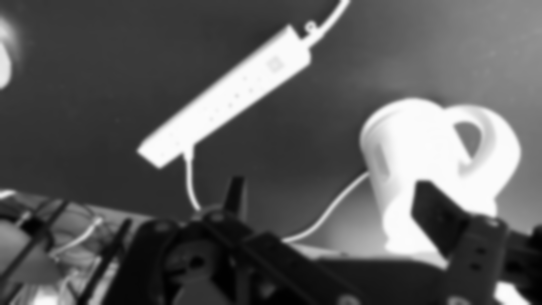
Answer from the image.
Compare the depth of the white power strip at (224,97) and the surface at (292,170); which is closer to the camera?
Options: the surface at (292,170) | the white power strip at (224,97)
the white power strip at (224,97)
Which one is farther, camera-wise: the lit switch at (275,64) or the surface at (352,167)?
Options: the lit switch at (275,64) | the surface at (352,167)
the surface at (352,167)
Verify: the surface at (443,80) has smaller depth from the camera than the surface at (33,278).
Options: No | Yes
Yes
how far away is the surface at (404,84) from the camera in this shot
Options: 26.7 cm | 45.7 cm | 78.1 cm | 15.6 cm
45.7 cm
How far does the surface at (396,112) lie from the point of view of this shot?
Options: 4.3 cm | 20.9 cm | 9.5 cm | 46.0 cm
46.0 cm
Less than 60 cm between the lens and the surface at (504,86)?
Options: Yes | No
Yes
